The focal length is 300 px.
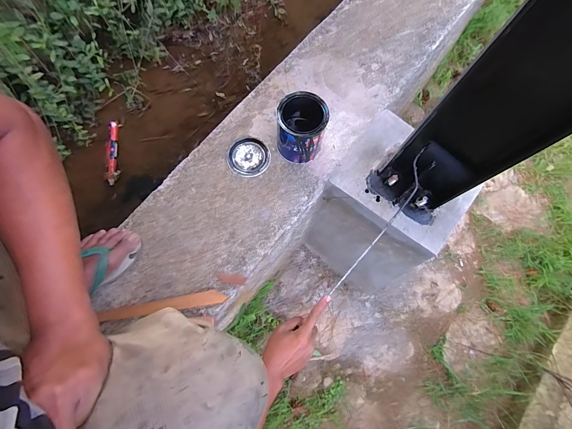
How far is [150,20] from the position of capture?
53.18 inches

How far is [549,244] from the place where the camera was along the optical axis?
1.31 metres

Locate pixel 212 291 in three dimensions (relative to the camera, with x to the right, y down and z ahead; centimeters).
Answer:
(-15.6, 16.4, 63.6)

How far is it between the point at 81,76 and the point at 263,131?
3.507 ft

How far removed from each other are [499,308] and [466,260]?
225 millimetres

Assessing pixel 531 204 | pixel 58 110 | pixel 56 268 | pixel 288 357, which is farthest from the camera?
pixel 531 204

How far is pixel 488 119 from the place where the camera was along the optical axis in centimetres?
47.1

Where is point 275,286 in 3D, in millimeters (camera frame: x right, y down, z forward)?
(-42, 293, 1211)

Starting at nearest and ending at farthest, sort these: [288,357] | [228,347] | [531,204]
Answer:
[228,347] < [288,357] < [531,204]

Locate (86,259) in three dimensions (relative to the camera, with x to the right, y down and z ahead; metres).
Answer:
(-0.398, 0.089, 0.597)

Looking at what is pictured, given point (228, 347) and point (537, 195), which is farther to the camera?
point (537, 195)

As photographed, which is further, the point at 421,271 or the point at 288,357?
the point at 421,271

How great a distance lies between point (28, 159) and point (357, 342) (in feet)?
3.93

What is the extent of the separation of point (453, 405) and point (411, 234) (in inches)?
35.53

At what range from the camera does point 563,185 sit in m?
1.40

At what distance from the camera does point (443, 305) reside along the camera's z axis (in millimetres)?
1251

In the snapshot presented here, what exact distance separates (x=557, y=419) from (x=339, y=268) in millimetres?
998

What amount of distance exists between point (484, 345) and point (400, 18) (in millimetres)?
1244

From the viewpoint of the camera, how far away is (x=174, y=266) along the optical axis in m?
0.65

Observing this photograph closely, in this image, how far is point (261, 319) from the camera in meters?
1.17

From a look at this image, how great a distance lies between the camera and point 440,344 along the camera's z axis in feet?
3.96

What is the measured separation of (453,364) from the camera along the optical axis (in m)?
1.19

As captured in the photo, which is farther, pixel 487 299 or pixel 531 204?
pixel 531 204
